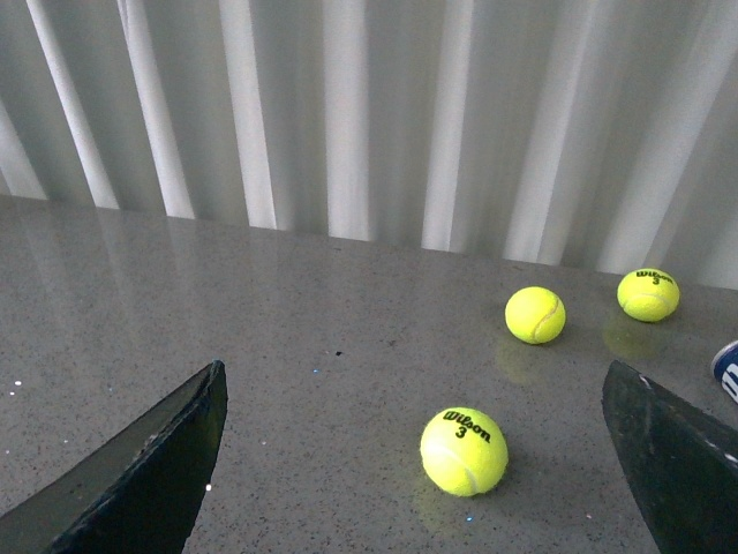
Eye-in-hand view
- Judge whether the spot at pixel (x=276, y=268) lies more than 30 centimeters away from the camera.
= Yes
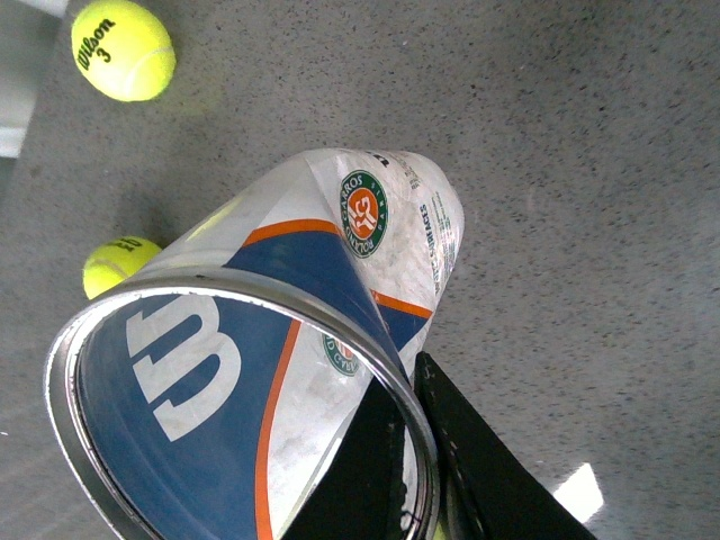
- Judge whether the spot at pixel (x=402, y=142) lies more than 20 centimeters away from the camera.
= Yes
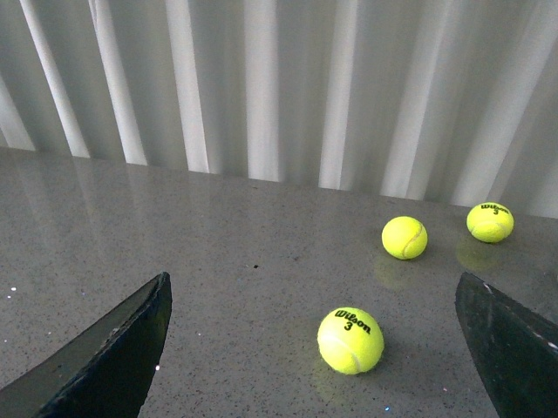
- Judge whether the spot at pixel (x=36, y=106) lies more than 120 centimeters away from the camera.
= No
